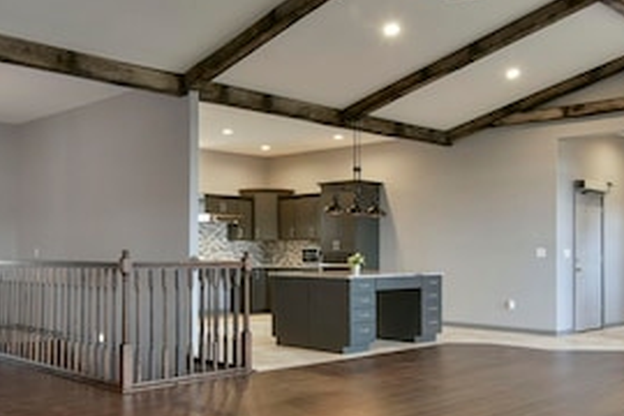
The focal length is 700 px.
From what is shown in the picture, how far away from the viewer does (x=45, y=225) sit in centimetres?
984

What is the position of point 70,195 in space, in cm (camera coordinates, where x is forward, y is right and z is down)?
(932, -328, -16)

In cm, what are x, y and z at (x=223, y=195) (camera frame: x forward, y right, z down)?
(1316, -170, -22)

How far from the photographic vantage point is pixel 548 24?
7.67 metres

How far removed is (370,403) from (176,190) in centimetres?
345

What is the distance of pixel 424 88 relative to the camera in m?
9.25

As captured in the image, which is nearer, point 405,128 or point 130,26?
point 130,26

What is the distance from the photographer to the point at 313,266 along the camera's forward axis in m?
11.6

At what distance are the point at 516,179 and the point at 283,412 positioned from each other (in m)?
6.48

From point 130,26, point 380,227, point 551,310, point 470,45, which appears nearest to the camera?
point 130,26

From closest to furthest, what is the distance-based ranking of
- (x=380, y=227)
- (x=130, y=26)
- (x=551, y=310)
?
1. (x=130, y=26)
2. (x=551, y=310)
3. (x=380, y=227)

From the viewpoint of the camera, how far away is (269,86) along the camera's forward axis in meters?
8.45

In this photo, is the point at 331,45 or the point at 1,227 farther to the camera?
the point at 1,227

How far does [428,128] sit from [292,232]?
3654 mm

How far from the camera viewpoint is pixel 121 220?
27.7 ft

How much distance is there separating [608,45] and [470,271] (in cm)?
382

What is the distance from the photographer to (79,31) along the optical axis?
6.61 m

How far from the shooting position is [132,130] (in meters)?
8.37

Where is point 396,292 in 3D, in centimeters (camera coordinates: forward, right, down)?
(925, 111, 113)

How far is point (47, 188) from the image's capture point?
9802 millimetres

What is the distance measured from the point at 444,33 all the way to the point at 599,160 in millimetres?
4390

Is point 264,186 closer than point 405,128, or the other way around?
point 405,128

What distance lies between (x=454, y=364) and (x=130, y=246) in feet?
13.1
